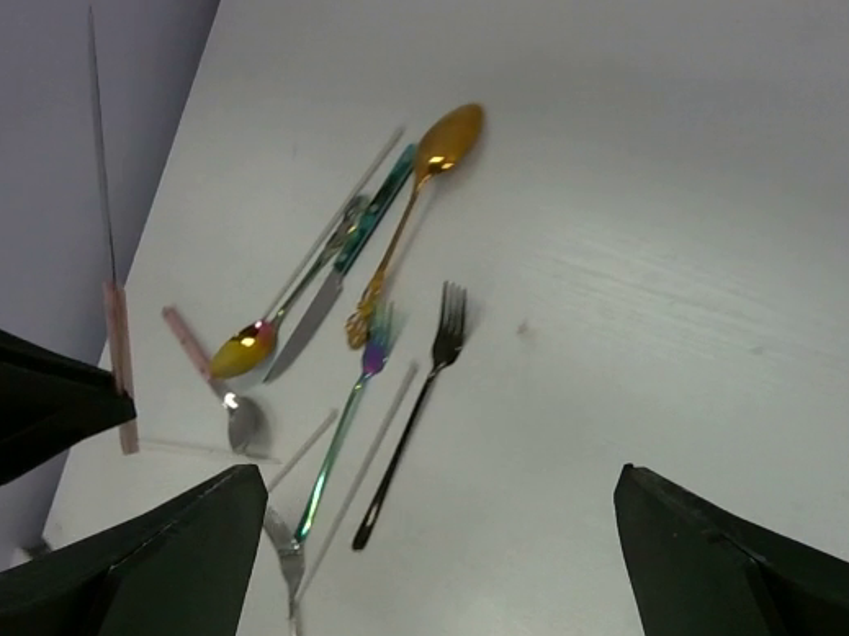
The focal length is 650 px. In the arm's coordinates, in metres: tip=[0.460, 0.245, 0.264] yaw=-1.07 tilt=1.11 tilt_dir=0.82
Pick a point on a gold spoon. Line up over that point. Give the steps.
Gold spoon: pixel (450, 139)
Spot straight below the gripper: (688, 488)
Offset right in the image ≈ -0.142 m
Offset up in the image ≈ 0.250 m
Image right, in the arm's axes = (cos(yaw), sin(yaw)) = (cos(-1.07), sin(-1.07)) = (0.480, -0.877)
Image up, in the arm's axes = (-sin(yaw), cos(yaw)) = (0.877, 0.480)
Move = offset right × image right + offset up × image up = -0.142 × (0.480, -0.877) + 0.250 × (0.877, 0.480) = (0.151, 0.245) m
Target = tip + move = (0.460, 0.245) + (0.151, 0.245) = (0.611, 0.490) m
Distance to move = √(0.151² + 0.245²) = 0.288 m
Lined up to begin with (within 0.02 m)? 0.288 ≥ 0.02, so no
